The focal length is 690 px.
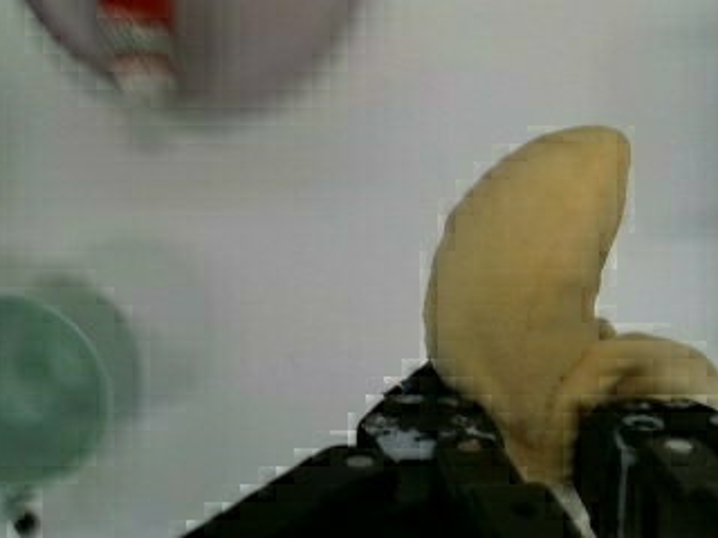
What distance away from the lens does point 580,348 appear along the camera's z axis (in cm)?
15.3

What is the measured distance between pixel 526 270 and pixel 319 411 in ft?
1.174

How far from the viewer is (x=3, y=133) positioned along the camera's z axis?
0.491m

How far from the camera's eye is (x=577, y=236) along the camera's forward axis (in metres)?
0.155

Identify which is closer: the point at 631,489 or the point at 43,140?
the point at 631,489

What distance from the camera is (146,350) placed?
0.495 metres

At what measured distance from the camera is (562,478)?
0.148m

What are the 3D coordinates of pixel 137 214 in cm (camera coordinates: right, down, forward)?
(-15.7, -3.9, 49.5)

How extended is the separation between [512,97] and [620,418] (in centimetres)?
38.7

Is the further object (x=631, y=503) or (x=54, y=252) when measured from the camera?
(x=54, y=252)

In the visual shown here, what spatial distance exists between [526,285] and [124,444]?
41.3 centimetres

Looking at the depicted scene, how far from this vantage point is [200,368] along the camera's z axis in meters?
0.495

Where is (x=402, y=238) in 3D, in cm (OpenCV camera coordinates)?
(3.1, -2.2, 49.4)

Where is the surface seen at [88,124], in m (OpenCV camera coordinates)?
(-0.190, -0.102, 0.490)

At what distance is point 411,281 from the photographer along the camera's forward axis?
0.492m

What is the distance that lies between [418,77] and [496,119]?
0.206ft

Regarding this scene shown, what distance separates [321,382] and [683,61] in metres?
0.336

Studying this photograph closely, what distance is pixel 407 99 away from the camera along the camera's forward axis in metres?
0.486

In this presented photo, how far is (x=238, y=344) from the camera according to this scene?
19.52 inches

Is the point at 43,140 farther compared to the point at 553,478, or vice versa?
the point at 43,140

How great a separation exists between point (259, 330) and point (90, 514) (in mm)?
172
